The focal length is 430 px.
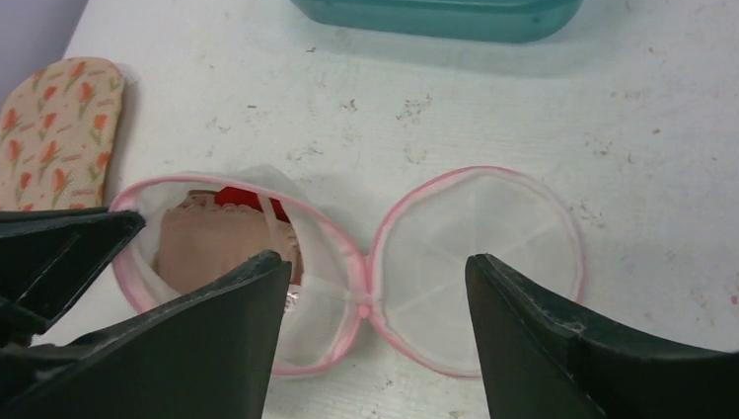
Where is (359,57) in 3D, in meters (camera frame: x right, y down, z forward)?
(-0.010, -0.160, 0.451)

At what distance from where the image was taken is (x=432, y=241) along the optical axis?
1.185ft

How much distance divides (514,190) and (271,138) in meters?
0.257

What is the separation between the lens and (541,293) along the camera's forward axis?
0.101 m

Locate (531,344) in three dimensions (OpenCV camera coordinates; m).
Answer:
(0.033, 0.028, 0.086)

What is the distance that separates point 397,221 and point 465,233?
0.194 ft

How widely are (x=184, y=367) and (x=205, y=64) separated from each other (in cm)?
53.6

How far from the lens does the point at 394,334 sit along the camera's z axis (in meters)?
0.345

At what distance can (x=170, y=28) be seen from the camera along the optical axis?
58.5cm

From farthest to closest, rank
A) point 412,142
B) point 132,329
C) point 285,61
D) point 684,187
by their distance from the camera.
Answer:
point 285,61 → point 412,142 → point 684,187 → point 132,329

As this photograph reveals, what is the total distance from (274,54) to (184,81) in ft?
0.430

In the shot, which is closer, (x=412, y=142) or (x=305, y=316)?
(x=305, y=316)

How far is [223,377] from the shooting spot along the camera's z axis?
0.093 meters

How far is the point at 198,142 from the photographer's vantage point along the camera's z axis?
500 millimetres

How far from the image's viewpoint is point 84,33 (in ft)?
2.165

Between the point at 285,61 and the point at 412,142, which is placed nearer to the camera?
the point at 412,142

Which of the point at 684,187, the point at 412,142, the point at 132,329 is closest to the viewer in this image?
the point at 132,329

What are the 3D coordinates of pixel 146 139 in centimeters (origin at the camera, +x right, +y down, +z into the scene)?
(-27.5, -8.6, 53.5)

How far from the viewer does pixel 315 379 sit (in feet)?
1.198

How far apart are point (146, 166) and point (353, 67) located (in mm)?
278

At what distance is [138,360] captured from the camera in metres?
0.061

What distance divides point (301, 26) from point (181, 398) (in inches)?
19.32

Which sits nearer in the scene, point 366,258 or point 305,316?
point 305,316
